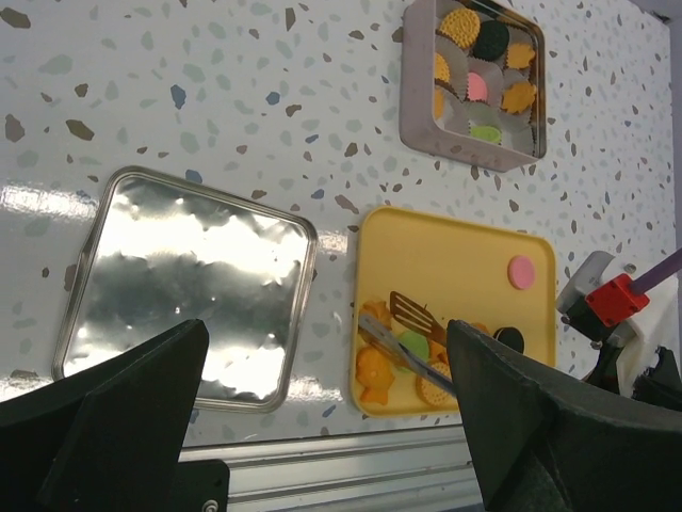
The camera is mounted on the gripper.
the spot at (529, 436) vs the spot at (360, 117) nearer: The spot at (529, 436).
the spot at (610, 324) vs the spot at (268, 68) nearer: The spot at (610, 324).
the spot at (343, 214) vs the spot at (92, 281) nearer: The spot at (92, 281).
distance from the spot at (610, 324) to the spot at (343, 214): 10.9 inches.
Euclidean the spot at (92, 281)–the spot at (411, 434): 13.6 inches.
